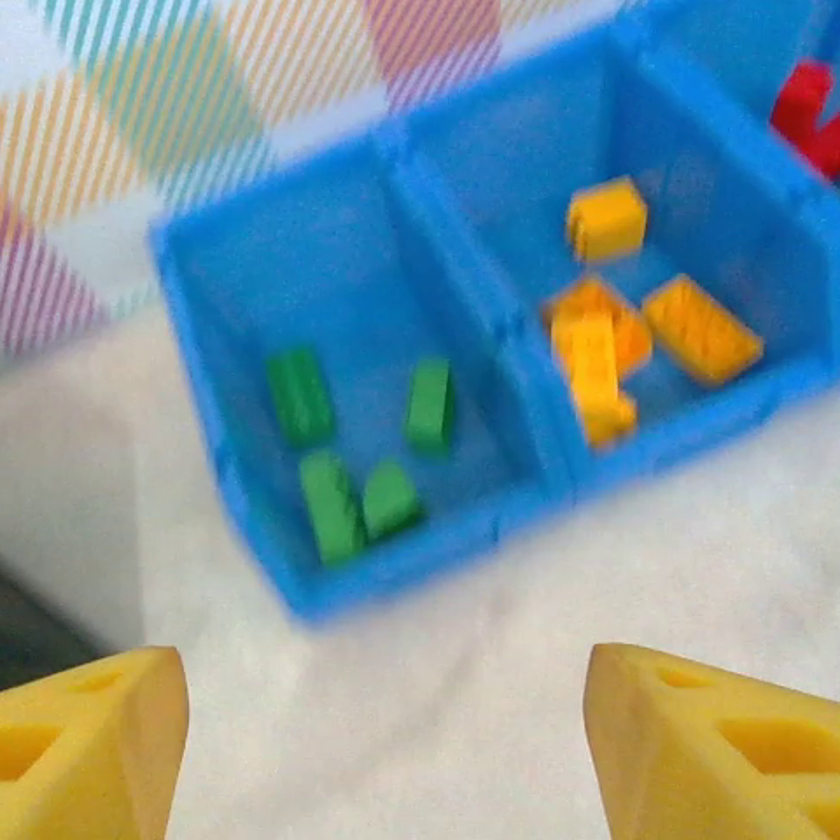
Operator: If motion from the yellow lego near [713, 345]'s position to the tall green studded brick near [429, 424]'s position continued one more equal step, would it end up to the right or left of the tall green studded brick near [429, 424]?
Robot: Left.
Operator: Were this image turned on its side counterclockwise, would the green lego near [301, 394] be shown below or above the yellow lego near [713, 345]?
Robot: Below.
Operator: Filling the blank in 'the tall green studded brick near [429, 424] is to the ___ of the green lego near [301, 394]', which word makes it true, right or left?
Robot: Right.
